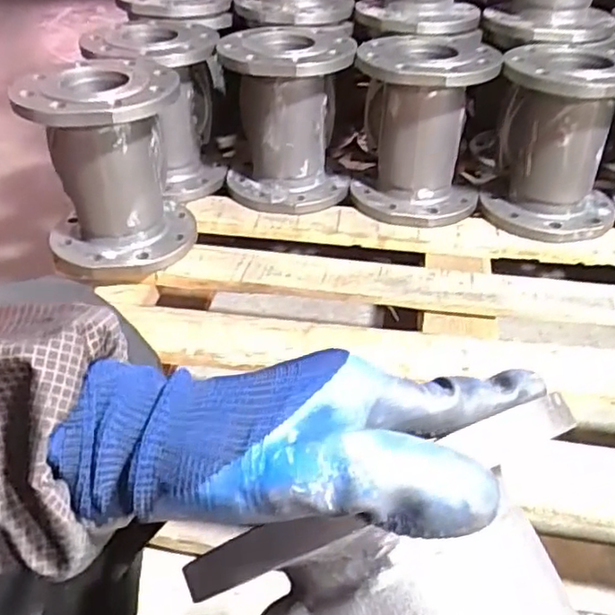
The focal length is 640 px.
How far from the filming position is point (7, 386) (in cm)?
21.1

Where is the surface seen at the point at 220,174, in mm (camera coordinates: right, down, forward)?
(-135, -206, 998)

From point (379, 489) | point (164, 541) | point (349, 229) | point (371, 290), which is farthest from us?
point (349, 229)

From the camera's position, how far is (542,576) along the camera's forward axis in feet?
0.890

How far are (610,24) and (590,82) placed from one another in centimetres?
21.0

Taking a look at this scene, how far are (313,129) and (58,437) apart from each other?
761 millimetres

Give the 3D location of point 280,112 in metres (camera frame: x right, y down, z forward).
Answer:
(-0.037, -0.266, 0.880)

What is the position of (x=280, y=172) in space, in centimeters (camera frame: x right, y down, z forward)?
(-4.0, -19.9, 95.1)

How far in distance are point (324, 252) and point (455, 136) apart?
240 mm

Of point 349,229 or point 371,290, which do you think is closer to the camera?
point 371,290

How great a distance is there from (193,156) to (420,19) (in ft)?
1.333

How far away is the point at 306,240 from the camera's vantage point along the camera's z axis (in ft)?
3.018

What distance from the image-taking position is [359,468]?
0.201m

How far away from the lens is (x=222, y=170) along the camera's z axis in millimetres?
1002

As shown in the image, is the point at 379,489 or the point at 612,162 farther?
the point at 612,162

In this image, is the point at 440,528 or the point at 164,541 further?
the point at 164,541

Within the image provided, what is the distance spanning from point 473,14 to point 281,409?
0.930m

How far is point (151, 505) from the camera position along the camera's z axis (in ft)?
0.724

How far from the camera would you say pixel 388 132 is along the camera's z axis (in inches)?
35.52

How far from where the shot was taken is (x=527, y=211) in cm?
89.7

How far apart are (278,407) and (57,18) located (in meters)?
2.231

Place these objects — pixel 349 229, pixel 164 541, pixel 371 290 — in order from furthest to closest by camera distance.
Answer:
pixel 349 229, pixel 371 290, pixel 164 541

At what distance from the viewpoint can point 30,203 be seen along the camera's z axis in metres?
1.304
